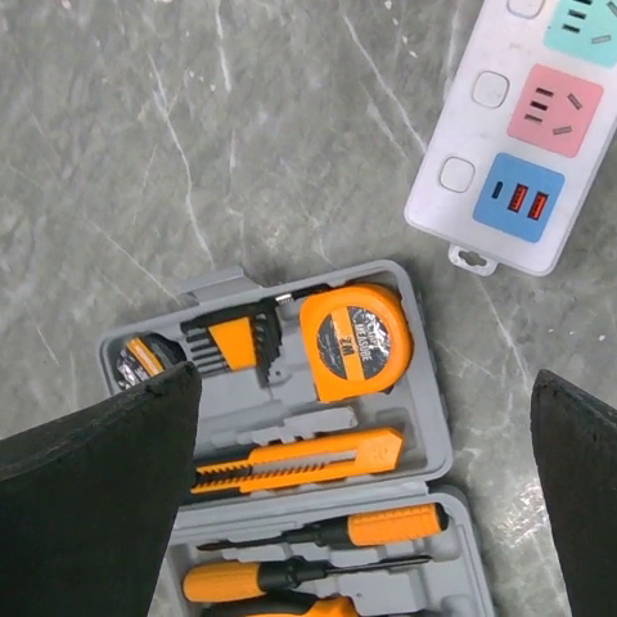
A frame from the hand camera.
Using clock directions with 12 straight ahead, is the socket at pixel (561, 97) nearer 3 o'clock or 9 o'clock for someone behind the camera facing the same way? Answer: 3 o'clock
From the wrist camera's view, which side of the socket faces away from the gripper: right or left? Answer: right
